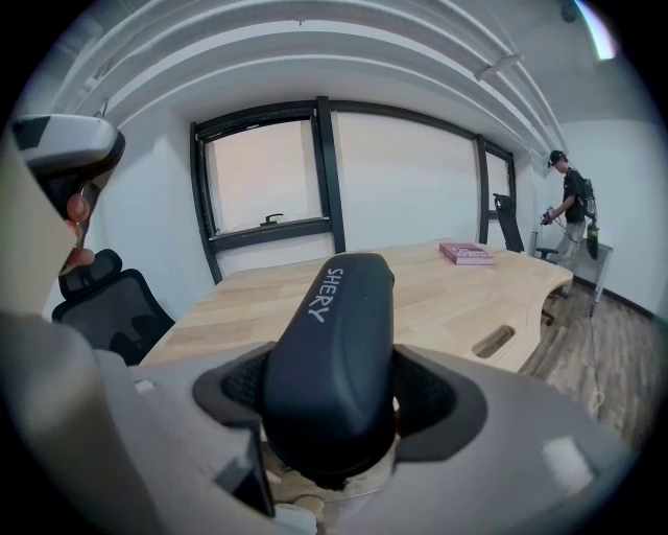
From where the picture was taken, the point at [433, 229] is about 134cm away.
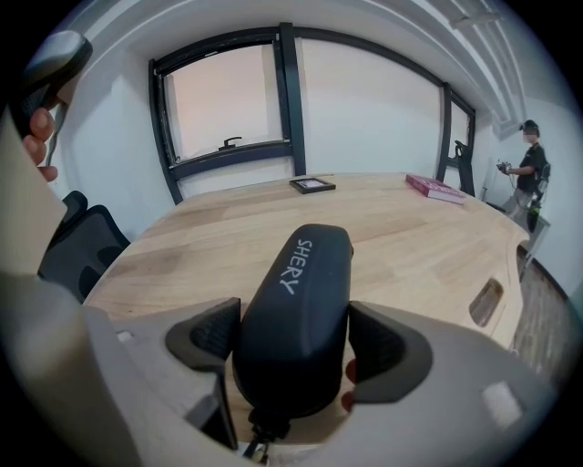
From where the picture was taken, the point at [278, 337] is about 7cm away.
